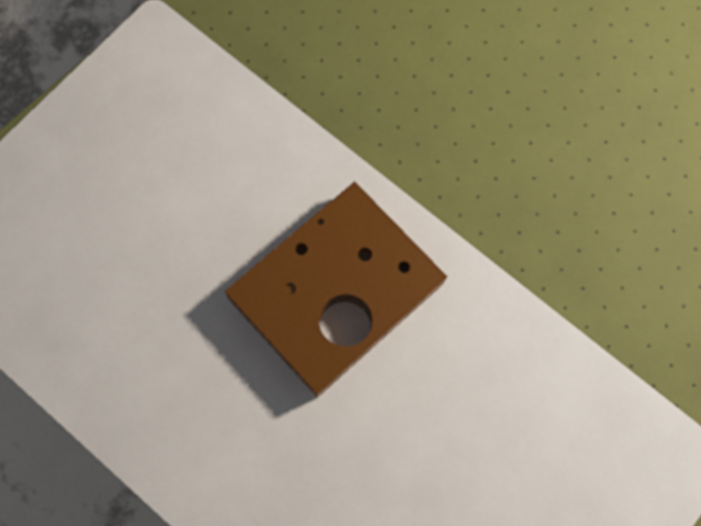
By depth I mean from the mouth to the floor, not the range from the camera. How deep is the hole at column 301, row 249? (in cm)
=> 1.5 centimeters
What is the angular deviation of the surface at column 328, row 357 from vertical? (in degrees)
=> 90°
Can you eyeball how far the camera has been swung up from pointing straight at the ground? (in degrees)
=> 17°
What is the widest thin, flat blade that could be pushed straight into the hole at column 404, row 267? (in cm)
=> 1.0 centimeters
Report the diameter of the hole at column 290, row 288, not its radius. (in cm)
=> 1.0 centimeters
